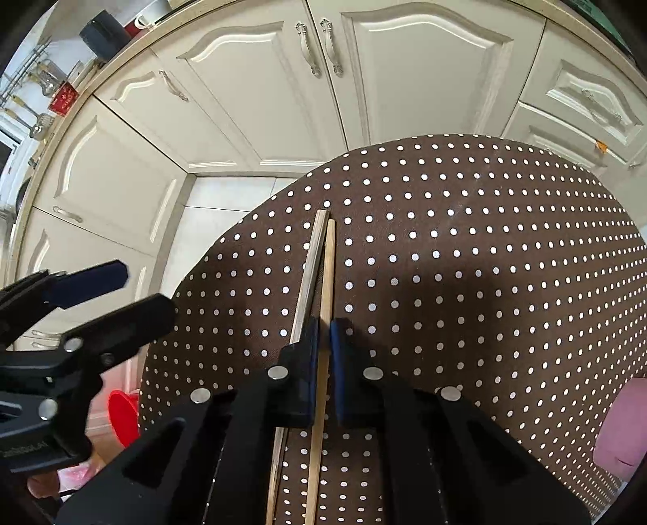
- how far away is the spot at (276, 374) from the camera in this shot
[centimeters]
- Roughly 7.6 cm.
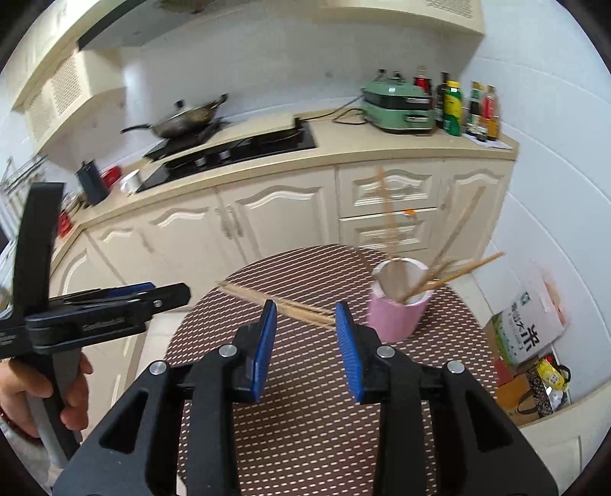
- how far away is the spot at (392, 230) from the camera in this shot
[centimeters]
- Roughly 88.6 cm.
